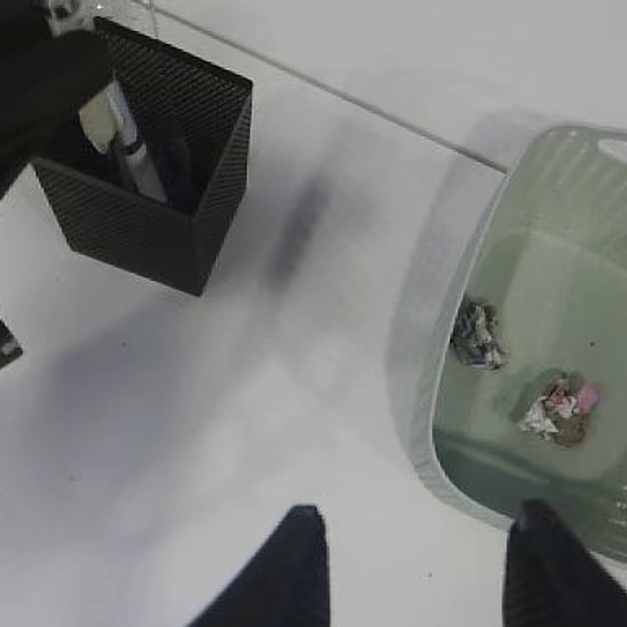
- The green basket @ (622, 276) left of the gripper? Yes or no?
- No.
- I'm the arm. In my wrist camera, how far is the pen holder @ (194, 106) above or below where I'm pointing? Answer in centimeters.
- Up: 2.5 cm.
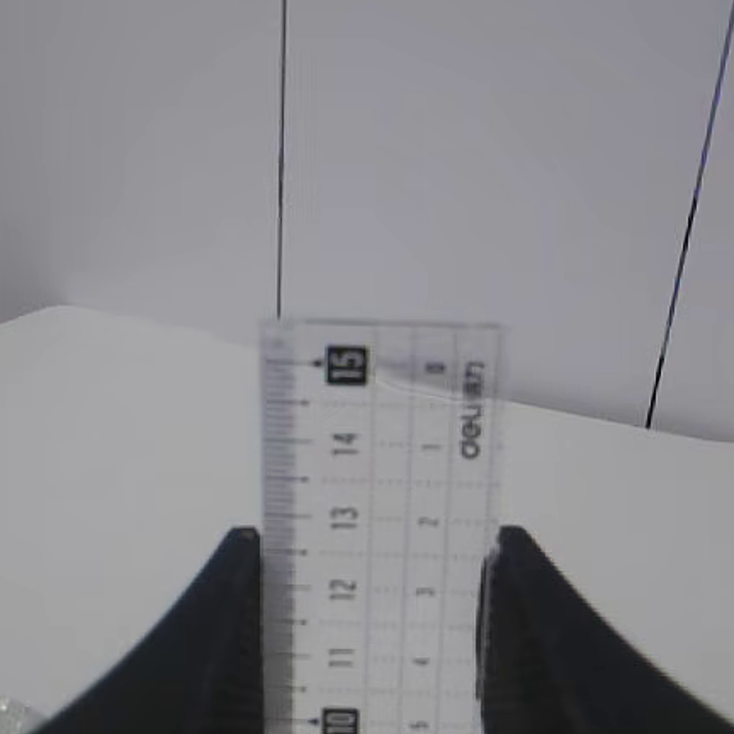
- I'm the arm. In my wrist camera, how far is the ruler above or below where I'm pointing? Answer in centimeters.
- Up: 2.2 cm.
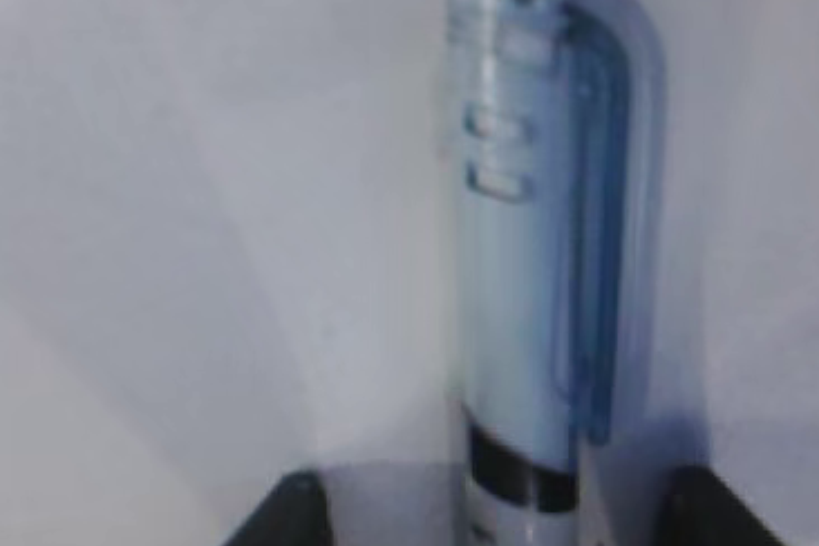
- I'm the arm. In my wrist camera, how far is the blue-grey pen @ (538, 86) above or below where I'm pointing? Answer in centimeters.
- Up: 4.8 cm.
